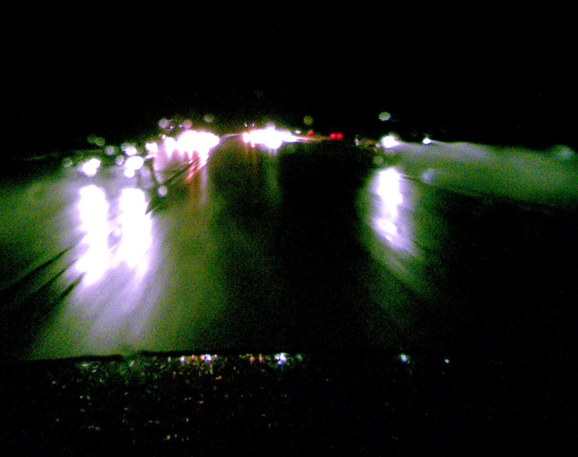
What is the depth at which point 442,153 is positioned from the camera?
2373 centimetres

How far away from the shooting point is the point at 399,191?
1159 cm

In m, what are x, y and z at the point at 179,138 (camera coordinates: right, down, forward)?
(-18.27, -14.56, 68.35)

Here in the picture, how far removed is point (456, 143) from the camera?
885 inches

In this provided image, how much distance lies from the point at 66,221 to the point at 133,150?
262 inches

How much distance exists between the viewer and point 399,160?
21070 mm

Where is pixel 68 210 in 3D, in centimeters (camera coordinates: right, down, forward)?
(-522, -37, 966)

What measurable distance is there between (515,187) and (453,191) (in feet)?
5.86

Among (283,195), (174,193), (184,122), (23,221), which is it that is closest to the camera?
(23,221)

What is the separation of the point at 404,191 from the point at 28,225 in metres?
8.97

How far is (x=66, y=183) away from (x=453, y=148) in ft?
59.9

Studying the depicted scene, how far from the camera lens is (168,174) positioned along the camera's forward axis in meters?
17.8

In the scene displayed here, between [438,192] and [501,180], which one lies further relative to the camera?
[501,180]

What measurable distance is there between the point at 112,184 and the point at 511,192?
11932mm

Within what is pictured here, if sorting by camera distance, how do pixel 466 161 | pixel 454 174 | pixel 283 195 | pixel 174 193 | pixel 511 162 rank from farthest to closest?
pixel 466 161, pixel 511 162, pixel 454 174, pixel 174 193, pixel 283 195

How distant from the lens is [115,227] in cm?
784

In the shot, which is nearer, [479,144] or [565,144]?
[565,144]

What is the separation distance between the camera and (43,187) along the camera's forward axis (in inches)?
564

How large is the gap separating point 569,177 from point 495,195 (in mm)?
4730

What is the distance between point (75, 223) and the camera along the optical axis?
830 centimetres

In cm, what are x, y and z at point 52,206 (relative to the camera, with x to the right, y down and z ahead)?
(-594, -47, 1020)

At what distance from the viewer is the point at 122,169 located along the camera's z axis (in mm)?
14390

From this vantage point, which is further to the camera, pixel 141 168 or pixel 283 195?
pixel 141 168
